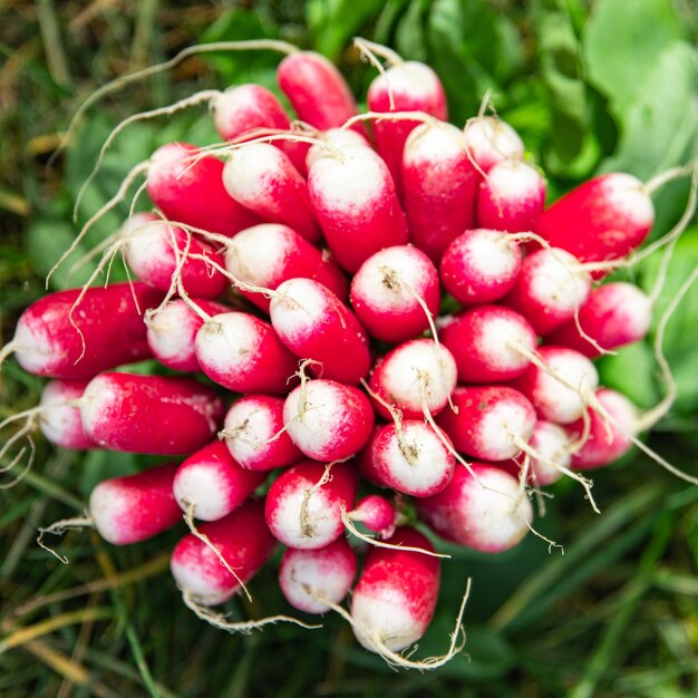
Operator: How far back from the lens is the radish near 149,414? Answer in a sentence.
Robot: It's about 284 mm away.
Operator: does the camera sit more than 530 mm from point 129,492
True or false?
Robot: false
Operator: Quick one: depth of the red radish near 84,330? Tell me briefly.
Robot: Somewhere near 289 mm.
Operator: Where along the depth axis is the pink and white radish near 396,293, counting from the camera? Tell me briefly.
Robot: 275 mm from the camera.
Operator: Figure out whether point 609,234 or point 1,556 is nearer the camera. Answer in a sentence.
Robot: It's point 609,234.
Operator: In this picture, how far from the camera is point 632,12? Tell me briefly.
Robot: Looks like 350 mm.
Operator: Next, the distance between the radish near 149,414 and the red radish near 84,330. Tell me briefly.
Robot: ~28 mm
